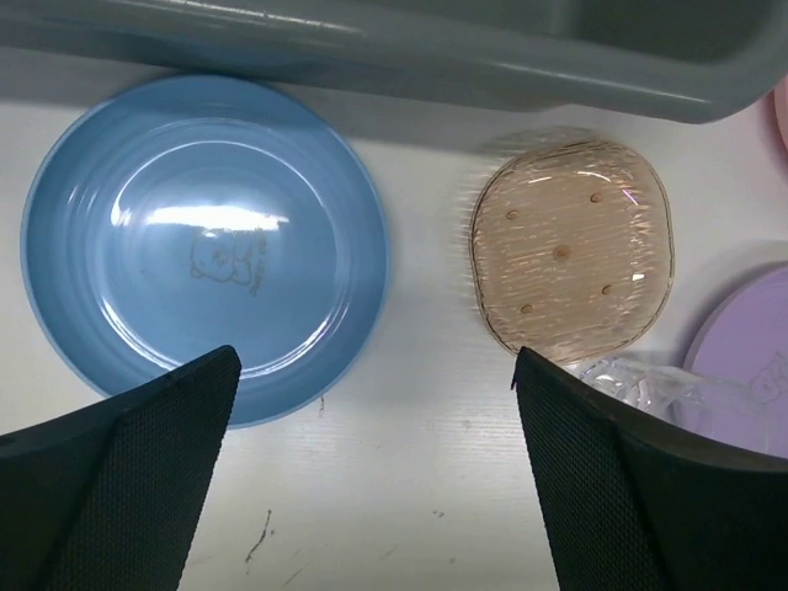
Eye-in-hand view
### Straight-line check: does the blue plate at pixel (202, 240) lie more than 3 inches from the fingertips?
yes

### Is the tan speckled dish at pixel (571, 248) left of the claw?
no

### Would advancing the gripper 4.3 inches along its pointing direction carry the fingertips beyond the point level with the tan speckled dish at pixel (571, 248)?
no

